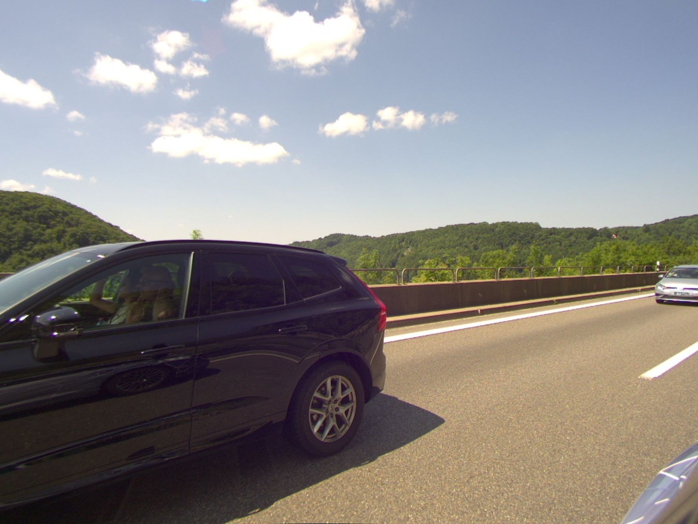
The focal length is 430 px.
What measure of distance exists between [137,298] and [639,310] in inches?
578

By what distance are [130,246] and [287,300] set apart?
1.36 m

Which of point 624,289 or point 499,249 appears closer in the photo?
point 624,289

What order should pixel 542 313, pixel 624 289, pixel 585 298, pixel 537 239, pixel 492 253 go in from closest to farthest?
pixel 542 313 < pixel 585 298 < pixel 624 289 < pixel 537 239 < pixel 492 253

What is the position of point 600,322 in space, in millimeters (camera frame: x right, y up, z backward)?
(6144, -1416, -10997)

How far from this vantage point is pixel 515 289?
15.0 metres

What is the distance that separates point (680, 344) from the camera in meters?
8.19

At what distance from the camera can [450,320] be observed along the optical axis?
10747mm

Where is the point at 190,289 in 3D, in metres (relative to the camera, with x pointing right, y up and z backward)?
(-1.15, -0.19, -3.09)

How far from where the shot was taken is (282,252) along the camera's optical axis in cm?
341

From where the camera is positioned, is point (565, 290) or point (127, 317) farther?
point (565, 290)

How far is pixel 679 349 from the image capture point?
7687mm

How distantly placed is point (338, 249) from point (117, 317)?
2057 mm

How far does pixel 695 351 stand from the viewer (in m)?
7.54

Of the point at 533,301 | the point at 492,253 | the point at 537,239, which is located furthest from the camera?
the point at 492,253

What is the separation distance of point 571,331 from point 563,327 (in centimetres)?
41

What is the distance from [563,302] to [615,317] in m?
3.58

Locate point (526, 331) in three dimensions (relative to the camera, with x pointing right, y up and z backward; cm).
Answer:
(375, -142, -944)

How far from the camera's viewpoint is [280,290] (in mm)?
3994

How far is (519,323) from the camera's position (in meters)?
10.6

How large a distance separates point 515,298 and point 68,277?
1431 cm

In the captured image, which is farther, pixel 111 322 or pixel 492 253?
pixel 492 253

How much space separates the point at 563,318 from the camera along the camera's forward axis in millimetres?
11590
